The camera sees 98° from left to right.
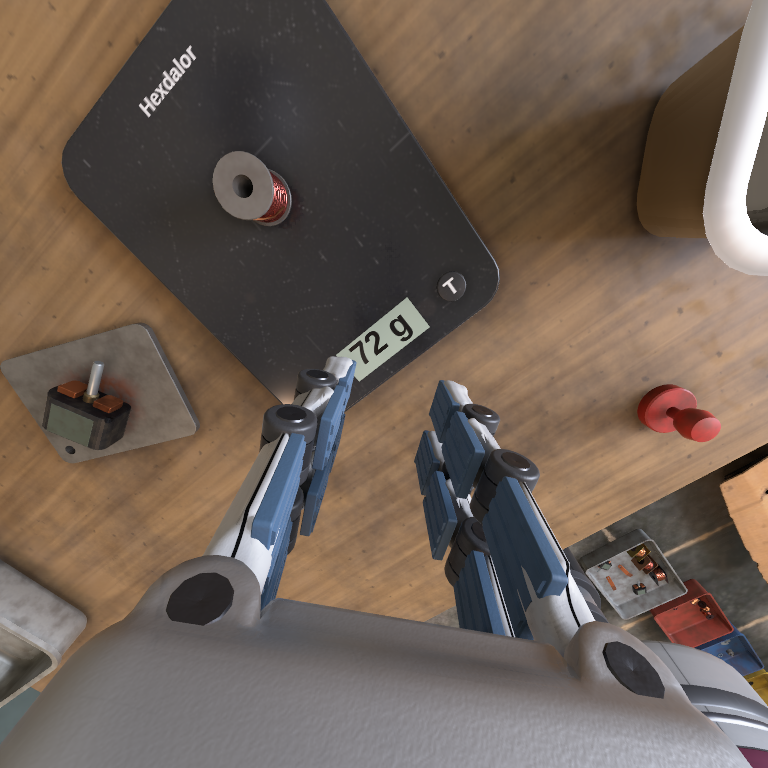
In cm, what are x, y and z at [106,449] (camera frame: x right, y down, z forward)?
(-22.1, 5.2, 26.5)

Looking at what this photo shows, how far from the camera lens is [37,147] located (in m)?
0.199

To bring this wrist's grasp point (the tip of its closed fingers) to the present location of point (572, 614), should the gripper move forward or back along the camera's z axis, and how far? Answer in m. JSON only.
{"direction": "back", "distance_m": 0.085}

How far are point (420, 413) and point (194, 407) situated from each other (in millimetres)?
175

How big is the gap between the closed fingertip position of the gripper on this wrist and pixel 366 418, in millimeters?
112

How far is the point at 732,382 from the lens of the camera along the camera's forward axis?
24.3 centimetres

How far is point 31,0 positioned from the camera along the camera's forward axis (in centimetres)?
17.6

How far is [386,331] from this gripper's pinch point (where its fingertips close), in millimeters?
89

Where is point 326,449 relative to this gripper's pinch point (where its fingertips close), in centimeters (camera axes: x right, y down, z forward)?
(-1.9, -0.2, -4.5)

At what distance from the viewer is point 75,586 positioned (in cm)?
32.8

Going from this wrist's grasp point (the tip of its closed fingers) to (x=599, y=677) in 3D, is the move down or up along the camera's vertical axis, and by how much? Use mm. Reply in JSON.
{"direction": "down", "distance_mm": 19}

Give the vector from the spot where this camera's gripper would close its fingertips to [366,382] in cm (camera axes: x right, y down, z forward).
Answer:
(-1.3, -2.3, 8.2)

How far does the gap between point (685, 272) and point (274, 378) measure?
28.1cm

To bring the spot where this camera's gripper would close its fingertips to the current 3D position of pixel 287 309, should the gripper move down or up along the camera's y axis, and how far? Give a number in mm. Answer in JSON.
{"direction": "up", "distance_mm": 70}

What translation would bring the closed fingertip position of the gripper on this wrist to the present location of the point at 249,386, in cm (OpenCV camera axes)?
(-10.3, -2.0, 10.4)

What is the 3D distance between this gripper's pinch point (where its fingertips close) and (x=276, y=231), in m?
0.139

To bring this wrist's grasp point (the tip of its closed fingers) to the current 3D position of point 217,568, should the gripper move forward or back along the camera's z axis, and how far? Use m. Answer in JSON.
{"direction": "back", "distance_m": 0.099}

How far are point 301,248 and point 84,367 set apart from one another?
0.186m

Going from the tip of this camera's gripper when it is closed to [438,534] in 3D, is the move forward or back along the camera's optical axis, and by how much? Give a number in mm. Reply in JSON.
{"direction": "back", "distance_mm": 31}

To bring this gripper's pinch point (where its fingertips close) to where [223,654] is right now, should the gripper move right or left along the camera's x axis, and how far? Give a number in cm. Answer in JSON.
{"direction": "left", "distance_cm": 1.9}
